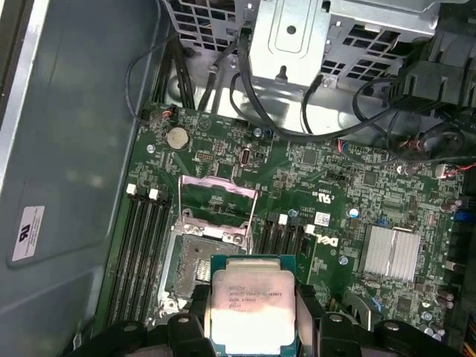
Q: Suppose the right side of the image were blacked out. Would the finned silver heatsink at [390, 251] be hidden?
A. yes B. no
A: A
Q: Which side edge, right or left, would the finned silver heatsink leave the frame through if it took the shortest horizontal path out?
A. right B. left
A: A
